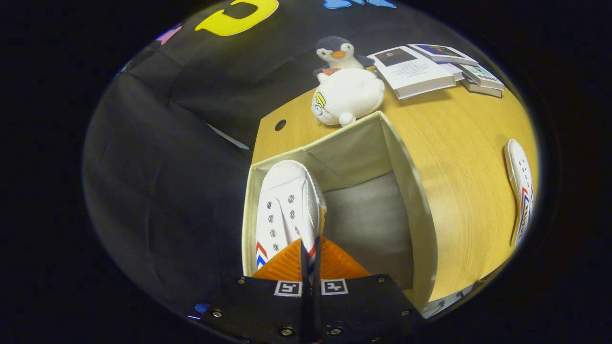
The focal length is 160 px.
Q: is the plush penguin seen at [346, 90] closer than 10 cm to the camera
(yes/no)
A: No
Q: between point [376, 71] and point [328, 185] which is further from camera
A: Point [376, 71]
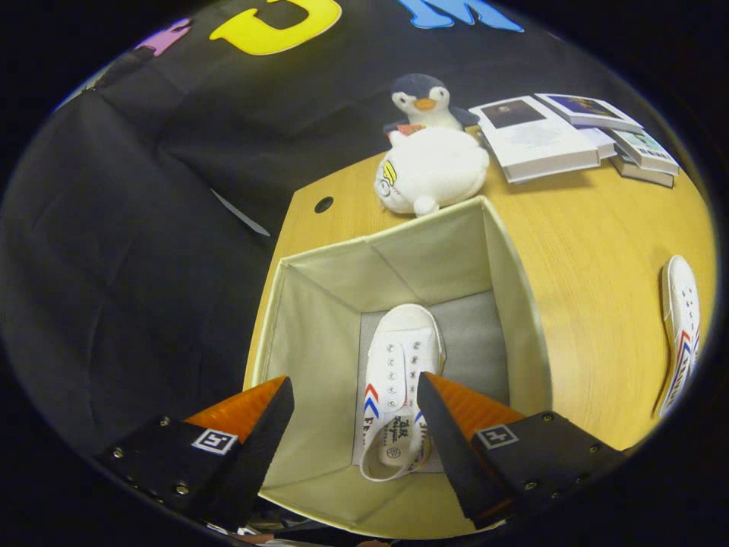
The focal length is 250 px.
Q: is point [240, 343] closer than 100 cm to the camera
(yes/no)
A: Yes
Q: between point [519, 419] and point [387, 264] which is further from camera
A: Point [387, 264]
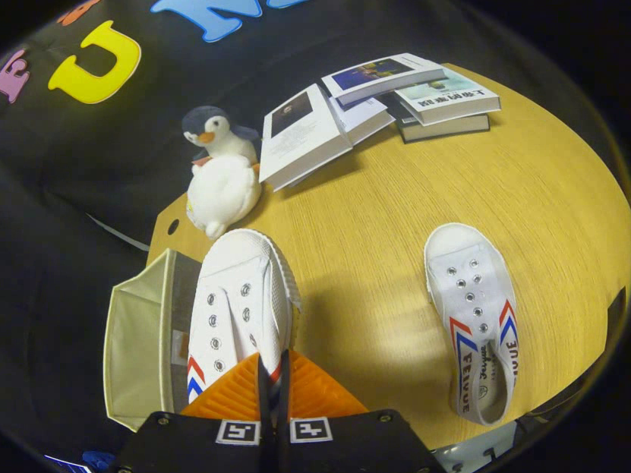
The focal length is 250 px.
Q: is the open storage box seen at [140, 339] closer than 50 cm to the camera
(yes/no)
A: Yes
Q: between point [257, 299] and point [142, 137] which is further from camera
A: Point [142, 137]
